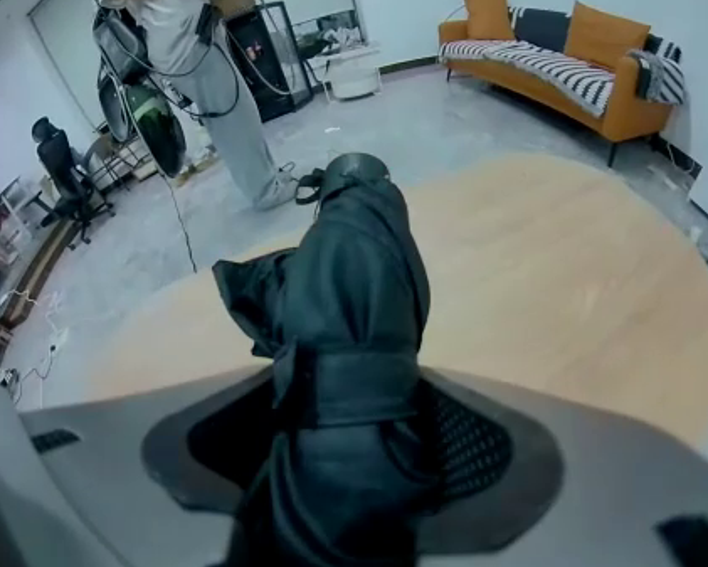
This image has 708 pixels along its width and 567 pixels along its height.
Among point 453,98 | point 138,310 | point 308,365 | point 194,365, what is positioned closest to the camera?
point 308,365

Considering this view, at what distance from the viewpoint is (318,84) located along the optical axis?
2.184 m

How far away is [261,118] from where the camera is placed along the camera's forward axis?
6.877 ft

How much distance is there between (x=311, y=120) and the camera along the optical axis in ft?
6.040

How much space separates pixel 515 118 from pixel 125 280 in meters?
2.618

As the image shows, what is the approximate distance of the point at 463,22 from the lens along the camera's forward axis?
4.356 feet

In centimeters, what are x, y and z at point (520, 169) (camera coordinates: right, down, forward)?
(28.0, -18.3, 35.1)

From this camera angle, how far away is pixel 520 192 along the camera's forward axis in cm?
32.7

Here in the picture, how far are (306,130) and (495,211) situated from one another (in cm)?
187.2

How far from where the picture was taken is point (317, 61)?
1992 millimetres

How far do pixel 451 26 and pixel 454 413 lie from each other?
257.3cm

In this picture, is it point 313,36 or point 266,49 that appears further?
point 313,36

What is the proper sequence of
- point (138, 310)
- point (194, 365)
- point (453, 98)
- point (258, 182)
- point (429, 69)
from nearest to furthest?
point (194, 365)
point (138, 310)
point (258, 182)
point (453, 98)
point (429, 69)

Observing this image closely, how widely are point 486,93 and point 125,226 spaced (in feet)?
10.319

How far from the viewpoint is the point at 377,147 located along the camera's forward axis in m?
1.346

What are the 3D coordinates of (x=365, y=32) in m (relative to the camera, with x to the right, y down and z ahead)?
(0.131, -2.579, 1.886)

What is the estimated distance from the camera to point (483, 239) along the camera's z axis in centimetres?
30.3

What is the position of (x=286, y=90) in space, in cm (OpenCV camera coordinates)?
(-64.5, -181.4, 194.4)

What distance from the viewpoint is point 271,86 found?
1.720m

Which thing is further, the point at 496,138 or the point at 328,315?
the point at 496,138

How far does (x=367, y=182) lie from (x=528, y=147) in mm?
1470

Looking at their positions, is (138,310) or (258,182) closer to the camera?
(138,310)

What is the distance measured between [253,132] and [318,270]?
117.1 cm
